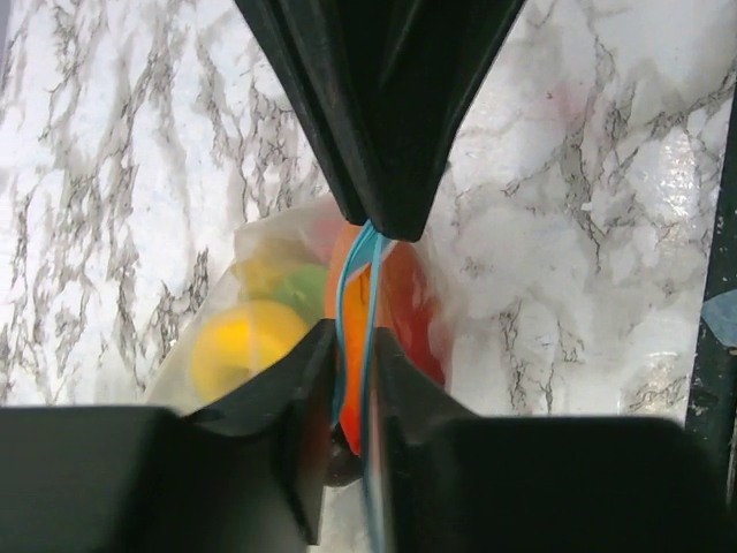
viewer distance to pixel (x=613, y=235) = 12 in
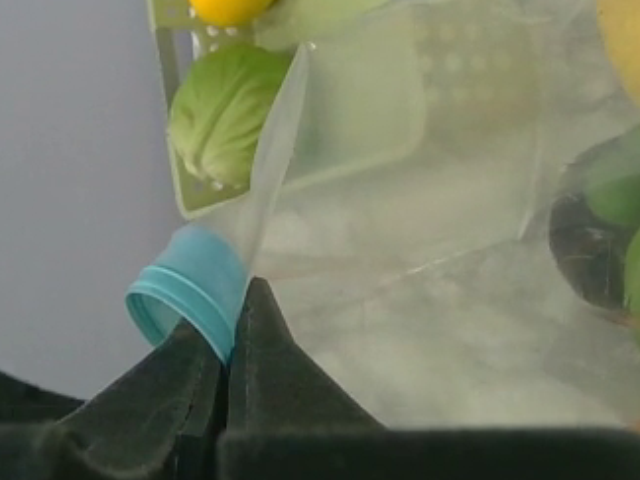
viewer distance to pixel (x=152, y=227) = 30 in
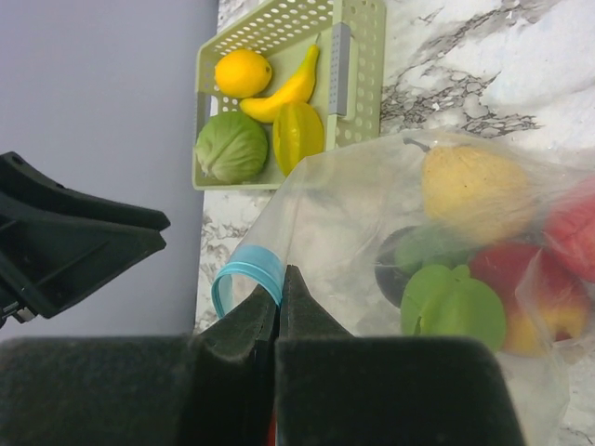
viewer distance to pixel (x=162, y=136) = 27 in
